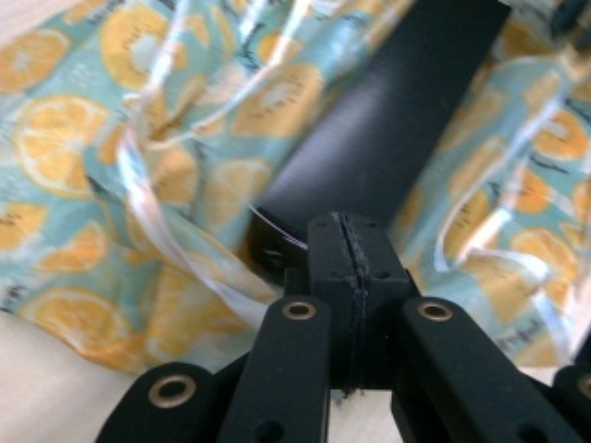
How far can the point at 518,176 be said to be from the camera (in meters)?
0.228

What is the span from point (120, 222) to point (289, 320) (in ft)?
0.438

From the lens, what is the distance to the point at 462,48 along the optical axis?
20.1 centimetres

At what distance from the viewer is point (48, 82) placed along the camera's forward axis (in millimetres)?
202

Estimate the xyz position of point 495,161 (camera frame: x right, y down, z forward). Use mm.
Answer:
(106, -32, 208)

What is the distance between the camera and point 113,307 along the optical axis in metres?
0.172

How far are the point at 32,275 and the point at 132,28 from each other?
0.135 meters

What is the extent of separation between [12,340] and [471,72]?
0.244 metres

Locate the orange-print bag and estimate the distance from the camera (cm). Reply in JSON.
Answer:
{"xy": [26, 174], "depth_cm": 19.1}

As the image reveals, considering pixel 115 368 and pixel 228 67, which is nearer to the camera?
pixel 115 368

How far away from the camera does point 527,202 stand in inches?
8.89

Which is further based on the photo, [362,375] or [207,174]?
[207,174]

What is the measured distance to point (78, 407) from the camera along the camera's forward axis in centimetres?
16.6

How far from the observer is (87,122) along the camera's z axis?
0.660ft

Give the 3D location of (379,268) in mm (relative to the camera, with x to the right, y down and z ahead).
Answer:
(18, 10, 83)

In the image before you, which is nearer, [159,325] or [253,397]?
[253,397]

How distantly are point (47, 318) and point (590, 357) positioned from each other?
1.006 ft

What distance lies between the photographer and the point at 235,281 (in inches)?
5.93
